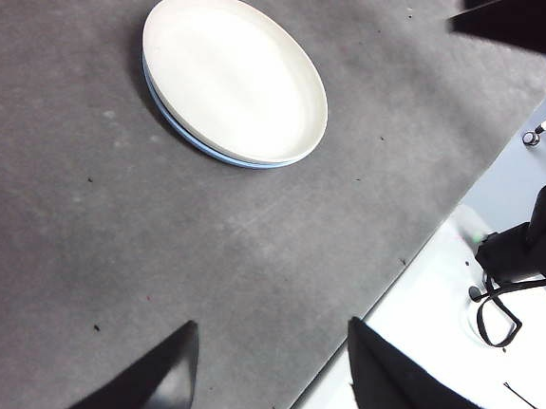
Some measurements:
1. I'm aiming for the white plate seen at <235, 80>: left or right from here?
left
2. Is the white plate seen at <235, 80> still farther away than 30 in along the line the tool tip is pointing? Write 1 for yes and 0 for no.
0
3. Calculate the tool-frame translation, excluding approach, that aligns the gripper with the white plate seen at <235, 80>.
1.7 in left / 2.3 in up
